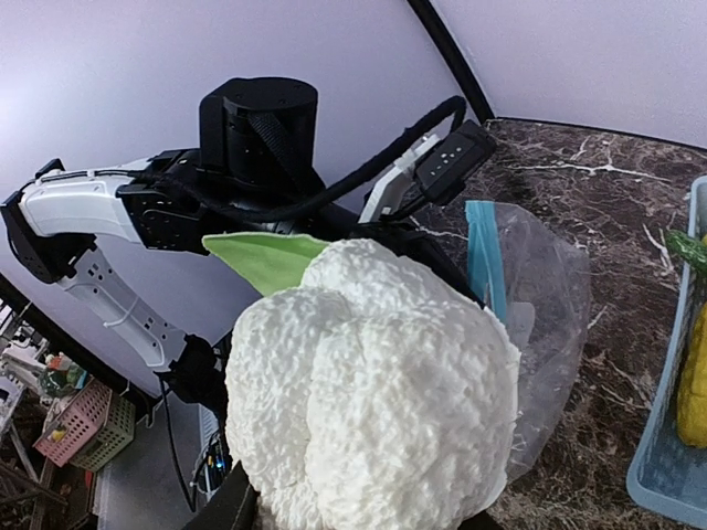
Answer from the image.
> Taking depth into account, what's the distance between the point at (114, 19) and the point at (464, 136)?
Looks like 65 centimetres.
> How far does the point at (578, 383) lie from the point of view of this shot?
Looks like 29 centimetres.
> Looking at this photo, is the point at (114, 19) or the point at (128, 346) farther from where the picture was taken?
the point at (128, 346)
